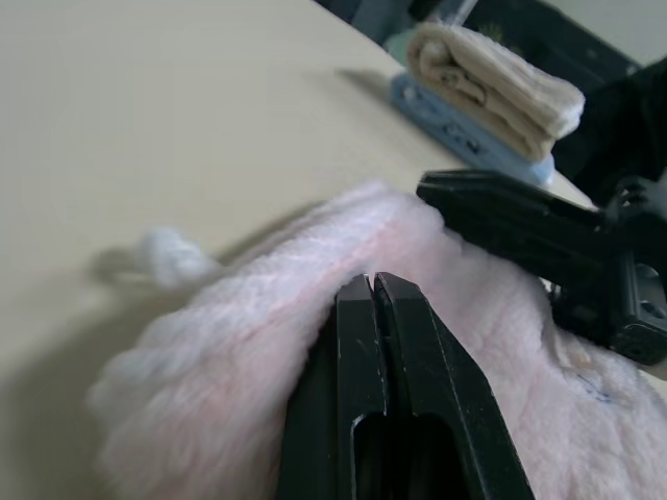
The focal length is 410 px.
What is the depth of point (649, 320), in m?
0.118
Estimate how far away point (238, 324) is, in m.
0.066
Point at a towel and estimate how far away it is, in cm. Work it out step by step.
Location: (445, 122)
Edges: (390, 92), (549, 182)
Span in the image = sqrt((549 - 390)^2 + (182 - 92)^2) = 183 px
Real span: about 16.7 cm
Distance from the camera = focal length * real span / span in the image = 410 * 16.7 / 183 = 37.4 cm
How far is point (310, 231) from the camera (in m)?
0.096
